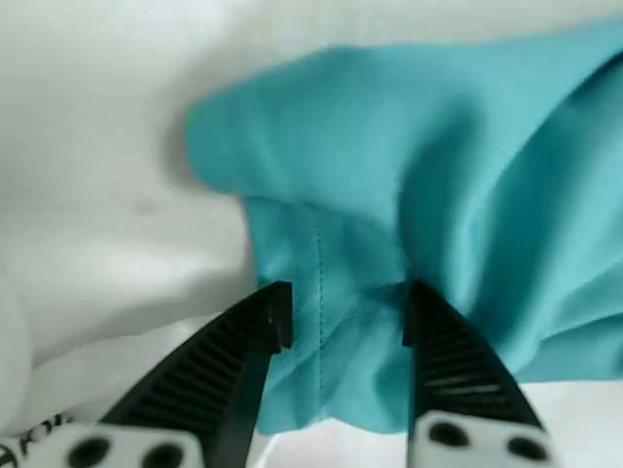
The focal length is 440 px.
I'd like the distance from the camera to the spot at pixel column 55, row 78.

approx. 0.105 m

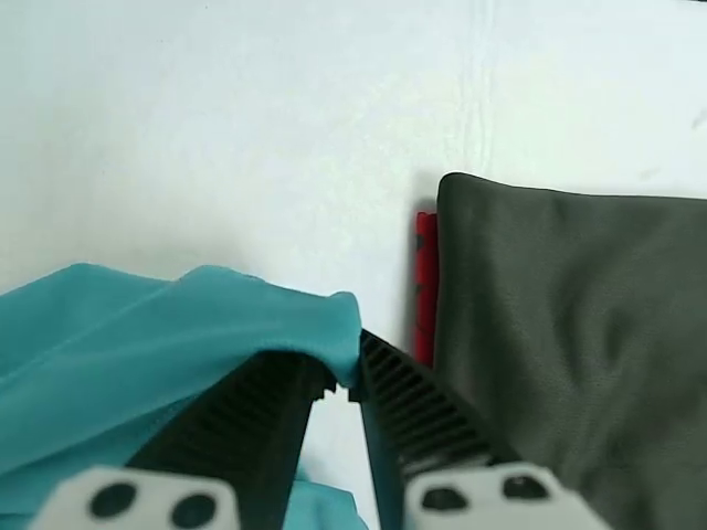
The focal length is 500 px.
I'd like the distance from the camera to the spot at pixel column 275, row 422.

approx. 0.097 m

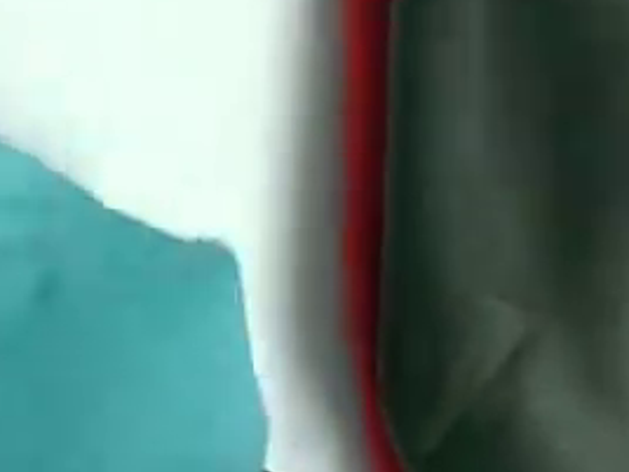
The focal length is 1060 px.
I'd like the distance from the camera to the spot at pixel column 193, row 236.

approx. 0.175 m

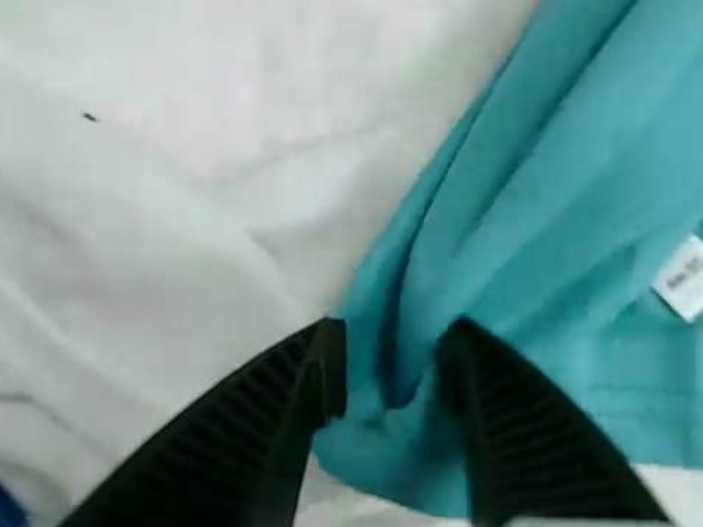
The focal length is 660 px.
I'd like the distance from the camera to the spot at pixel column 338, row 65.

approx. 0.162 m

